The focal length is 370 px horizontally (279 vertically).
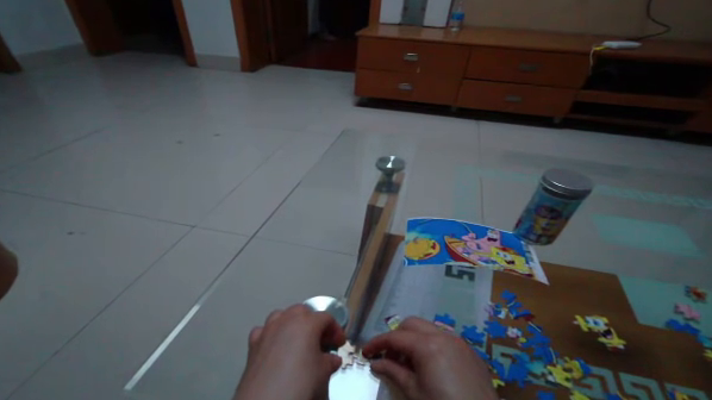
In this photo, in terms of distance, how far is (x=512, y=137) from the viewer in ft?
5.297

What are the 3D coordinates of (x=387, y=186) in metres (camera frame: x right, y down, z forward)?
(0.058, -0.035, 0.686)

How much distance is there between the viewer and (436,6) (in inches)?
61.84

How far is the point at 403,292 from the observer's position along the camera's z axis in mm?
781

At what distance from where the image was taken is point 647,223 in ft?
1.741

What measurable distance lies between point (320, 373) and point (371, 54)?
1.604 meters

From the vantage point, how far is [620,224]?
0.526 meters

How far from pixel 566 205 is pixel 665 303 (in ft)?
0.543

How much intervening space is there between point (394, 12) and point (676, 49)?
1.219 metres

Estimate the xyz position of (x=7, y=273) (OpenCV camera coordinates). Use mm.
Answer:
(-791, 217, 871)

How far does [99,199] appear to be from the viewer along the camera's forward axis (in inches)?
42.58

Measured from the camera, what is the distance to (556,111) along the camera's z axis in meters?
1.681

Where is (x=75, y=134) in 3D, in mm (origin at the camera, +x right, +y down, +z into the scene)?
(-1101, -344, 1419)

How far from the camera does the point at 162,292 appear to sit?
87.6 centimetres

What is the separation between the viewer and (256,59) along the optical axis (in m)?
2.219
